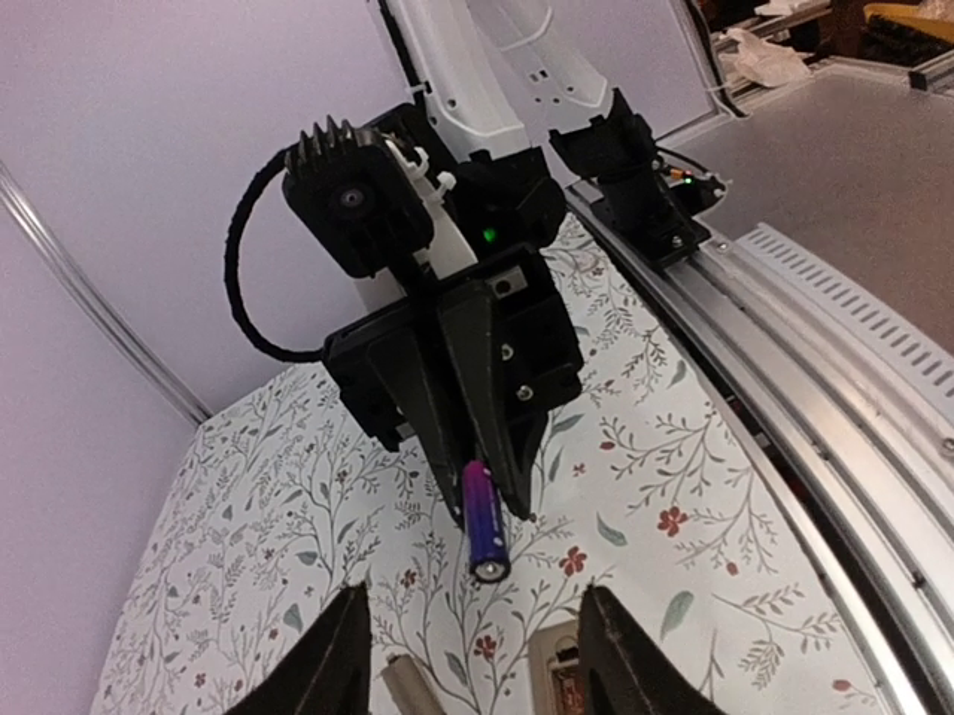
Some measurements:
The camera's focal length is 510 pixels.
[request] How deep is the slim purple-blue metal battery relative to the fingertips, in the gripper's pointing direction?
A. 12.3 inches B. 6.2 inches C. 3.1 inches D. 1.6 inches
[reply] D. 1.6 inches
